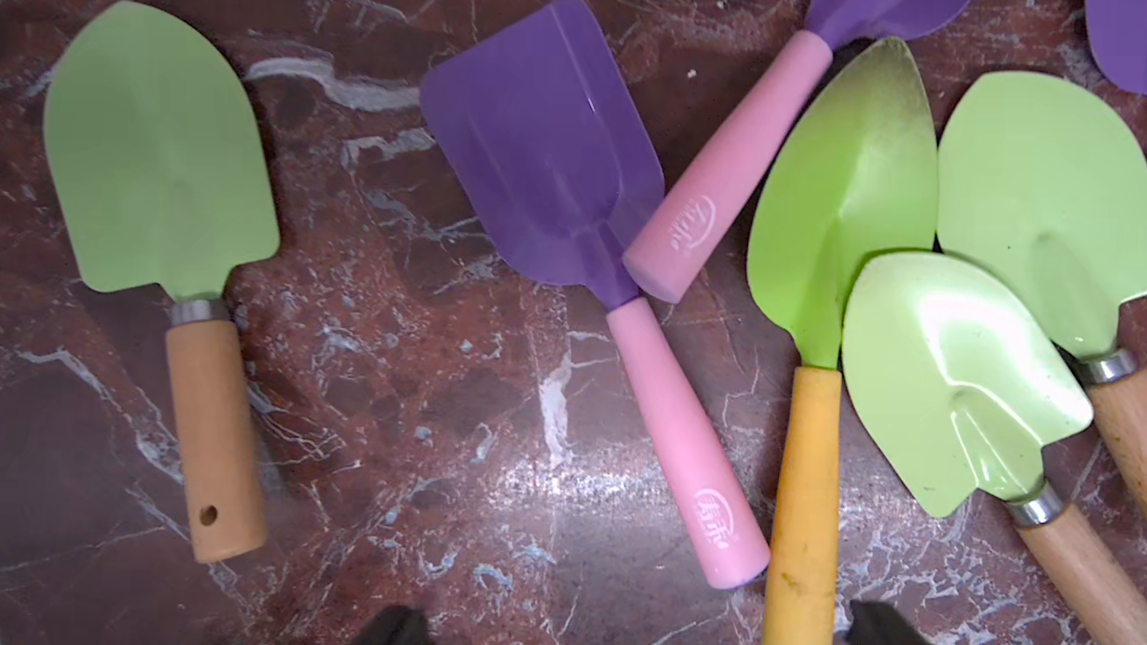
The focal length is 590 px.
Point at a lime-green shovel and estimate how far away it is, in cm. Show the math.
Pixel: (153, 145)
Edges: (112, 6), (266, 537)
Apparent size = √((266 - 112)² + (537 - 6)²) = 553 px
True size ≈ 19.1 cm
Depth = focal length × true size / apparent size = 590 × 19.1 / 553 = 20.4 cm
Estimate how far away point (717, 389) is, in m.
0.237
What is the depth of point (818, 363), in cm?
22.5
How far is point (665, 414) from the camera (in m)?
0.215
